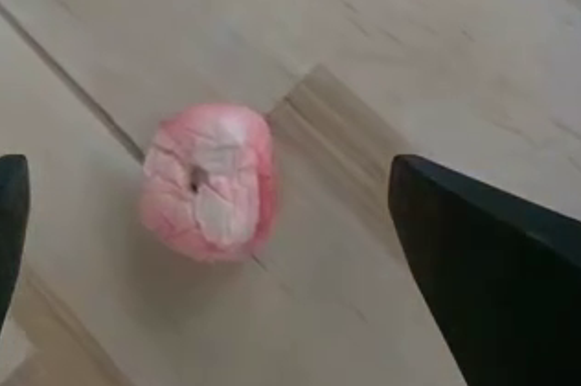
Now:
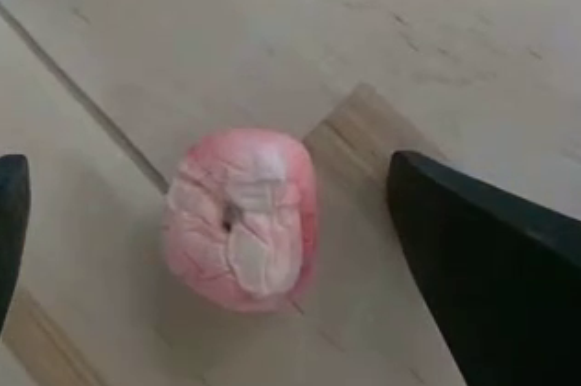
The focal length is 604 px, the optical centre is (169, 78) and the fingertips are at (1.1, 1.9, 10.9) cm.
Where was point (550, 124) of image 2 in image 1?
[483, 98]
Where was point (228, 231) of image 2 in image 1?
[195, 192]
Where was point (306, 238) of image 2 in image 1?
[262, 195]
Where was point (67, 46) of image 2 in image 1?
[55, 36]
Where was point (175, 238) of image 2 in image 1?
[150, 200]
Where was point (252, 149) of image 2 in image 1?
[216, 120]
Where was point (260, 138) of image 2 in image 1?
[224, 111]
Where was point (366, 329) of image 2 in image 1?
[320, 278]
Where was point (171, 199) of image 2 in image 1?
[147, 167]
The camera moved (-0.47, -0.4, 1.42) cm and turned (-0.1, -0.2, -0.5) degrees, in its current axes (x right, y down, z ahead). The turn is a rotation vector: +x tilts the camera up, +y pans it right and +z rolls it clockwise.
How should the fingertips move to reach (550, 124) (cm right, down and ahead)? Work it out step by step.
Match in image 1: (483, 98)
Lens distortion: small
Without the rotation = (483, 98) rotated by (0.1, 0.2, 0.5) degrees = (485, 100)
Parallax in x = 485 - 550 = -65 px
Pixels from centre = 485 - 169 = 316 px
Depth = (focal length * move right - pixels from centre * move ahead) / parallax = (604 * (-0.47) - 316 * 1.42) / (-65) = (-283.88 - 448.72) / (-65) = -732.6 / (-65) = 11.3 cm
Right of the camera = (x - centre x) * depth / focal length = (550 - 169) * 11.3 / 604 = 7.1 cm
Down from the camera = (y - centre y) * depth / focal length = (124 - 78) * 11.3 / 604 = 0.9 cm
From the fingertips = (right, down, depth) - fingertips = (7.1, 0.9, 11.3) - (1.1, 1.9, 10.9) = (6.0, -1.0, 0.4) cm
Between the fingers? no
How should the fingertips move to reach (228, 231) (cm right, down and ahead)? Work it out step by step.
Match in image 1: (195, 192)
Lens distortion: small
Without the rotation = (195, 192) rotated by (0.1, 0.2, 0.5) degrees = (196, 191)
Parallax in y = 191 - 231 = -40 px
Pixels from centre = 191 - 78 = 113 px
Depth = (focal length * move down - pixels from centre * move ahead) / parallax = (604 * (-0.4) - 113 * 1.42) / (-40) = (-241.6 - 160.46) / (-40) = -402.06 / (-40) = 10.1 cm
Right of the camera = (x - centre x) * depth / focal length = (228 - 169) * 10.1 / 604 = 1.0 cm
Down from the camera = (y - centre y) * depth / focal length = (231 - 78) * 10.1 / 604 = 2.6 cm
From the fingertips = (right, down, depth) - fingertips = (1.0, 2.6, 10.1) - (1.1, 1.9, 10.9) = (-0.1, 0.7, -0.8) cm
Between the fingers? yes
